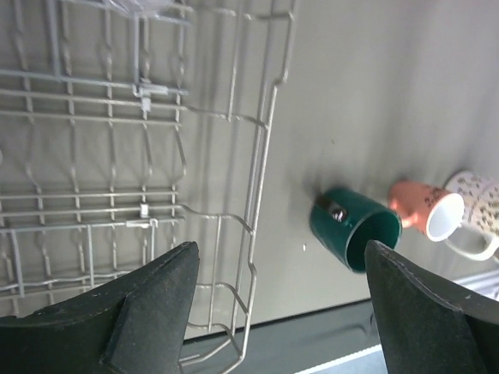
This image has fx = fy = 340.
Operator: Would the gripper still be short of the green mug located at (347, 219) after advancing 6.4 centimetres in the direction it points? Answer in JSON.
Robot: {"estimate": true}
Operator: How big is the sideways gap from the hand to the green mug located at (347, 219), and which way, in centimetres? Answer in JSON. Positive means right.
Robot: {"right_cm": 7.7}
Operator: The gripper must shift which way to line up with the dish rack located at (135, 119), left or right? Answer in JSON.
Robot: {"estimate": "left"}
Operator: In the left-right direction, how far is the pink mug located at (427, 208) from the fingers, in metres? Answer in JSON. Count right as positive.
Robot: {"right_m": 0.191}
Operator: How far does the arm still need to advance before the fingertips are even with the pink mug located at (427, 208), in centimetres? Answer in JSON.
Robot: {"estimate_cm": 19.9}
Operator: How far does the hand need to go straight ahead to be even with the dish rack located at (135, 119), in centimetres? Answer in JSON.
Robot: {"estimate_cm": 17.5}
